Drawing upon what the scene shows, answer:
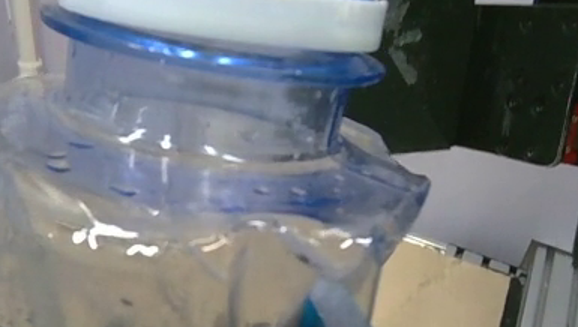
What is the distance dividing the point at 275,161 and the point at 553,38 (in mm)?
153

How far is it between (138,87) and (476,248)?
2.419 feet

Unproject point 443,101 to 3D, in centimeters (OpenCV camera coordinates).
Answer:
(5.3, -2.1, 23.4)

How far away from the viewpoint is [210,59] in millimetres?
80

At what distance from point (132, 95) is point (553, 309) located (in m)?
0.66

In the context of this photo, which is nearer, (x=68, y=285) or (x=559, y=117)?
(x=68, y=285)

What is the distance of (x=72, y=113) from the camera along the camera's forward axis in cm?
8.8

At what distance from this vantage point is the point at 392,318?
63.3cm

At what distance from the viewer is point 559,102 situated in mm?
209

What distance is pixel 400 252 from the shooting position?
2.352 ft

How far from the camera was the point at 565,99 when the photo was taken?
208mm

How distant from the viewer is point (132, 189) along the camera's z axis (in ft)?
0.27

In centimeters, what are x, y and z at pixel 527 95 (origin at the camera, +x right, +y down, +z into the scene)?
(7.6, -2.1, 21.9)

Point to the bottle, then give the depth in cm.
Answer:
(180, 281), 7.5 cm

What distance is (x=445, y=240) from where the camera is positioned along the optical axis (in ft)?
2.57

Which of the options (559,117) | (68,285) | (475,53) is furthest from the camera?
(475,53)

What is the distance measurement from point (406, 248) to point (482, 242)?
105 mm
